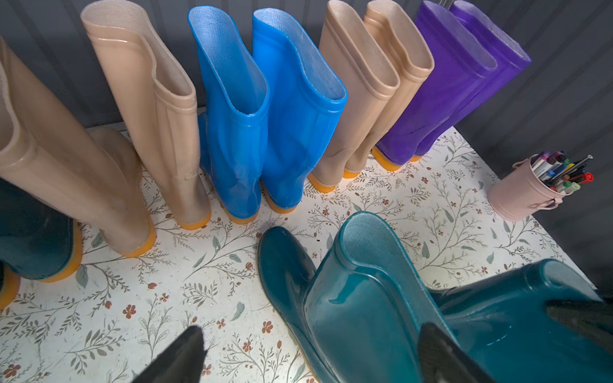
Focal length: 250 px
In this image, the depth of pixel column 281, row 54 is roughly 304 millimeters.
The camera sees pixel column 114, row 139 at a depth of 433 millimeters.
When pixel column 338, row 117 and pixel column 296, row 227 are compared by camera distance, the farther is pixel column 296, row 227.
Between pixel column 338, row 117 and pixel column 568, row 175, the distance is 512 millimeters.
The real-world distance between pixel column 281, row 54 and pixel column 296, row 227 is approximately 274 millimeters.
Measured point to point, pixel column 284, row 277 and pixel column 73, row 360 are 282 millimeters apart.
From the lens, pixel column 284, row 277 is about 377 millimeters away.
